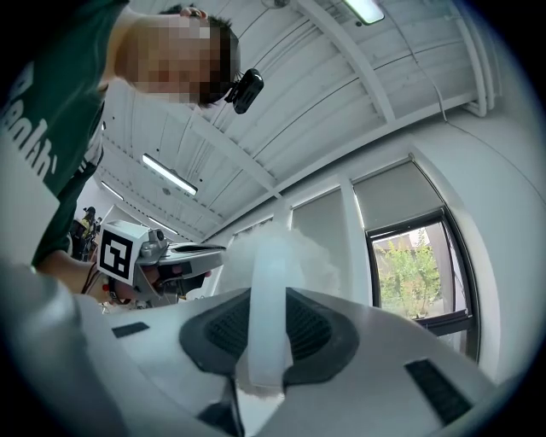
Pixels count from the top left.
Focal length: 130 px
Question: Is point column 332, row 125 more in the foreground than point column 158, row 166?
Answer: Yes

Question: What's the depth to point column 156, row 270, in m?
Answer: 0.14 m

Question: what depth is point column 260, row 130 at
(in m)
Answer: 1.32 m

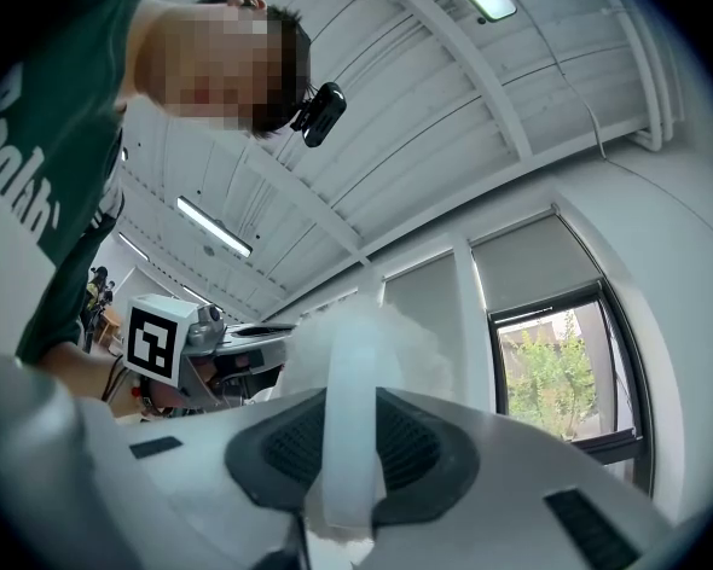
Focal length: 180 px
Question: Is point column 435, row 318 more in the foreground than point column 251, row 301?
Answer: Yes

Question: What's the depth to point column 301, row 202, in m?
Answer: 1.53 m

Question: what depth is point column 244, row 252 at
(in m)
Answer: 1.99 m

